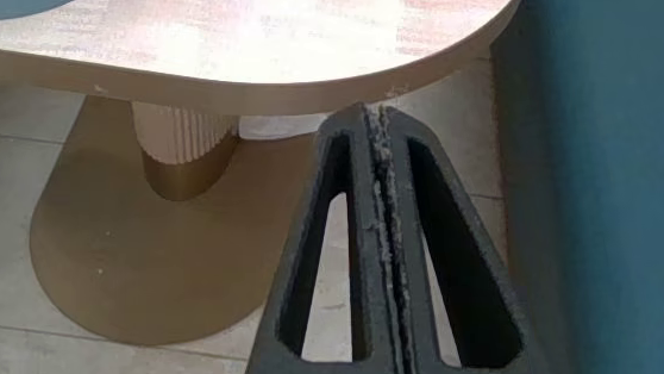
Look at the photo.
[request] Figure out the depth difference between the surface at 237,303 and the closer surface at 631,349
a: 682 mm
b: 446 mm
c: 291 mm
d: 191 mm
[reply] b: 446 mm
[request] Any idea how far the surface at 237,303 is from the surface at 196,209?
a: 77 mm
b: 168 mm
[reply] b: 168 mm
[request] Could you estimate how far the surface at 202,133 is from the camera?
a: 632 mm
b: 1065 mm
[reply] b: 1065 mm
[request] How far off is the surface at 526,72 from whoever took this picture?
a: 910 mm
b: 3994 mm
c: 1907 mm
[reply] a: 910 mm
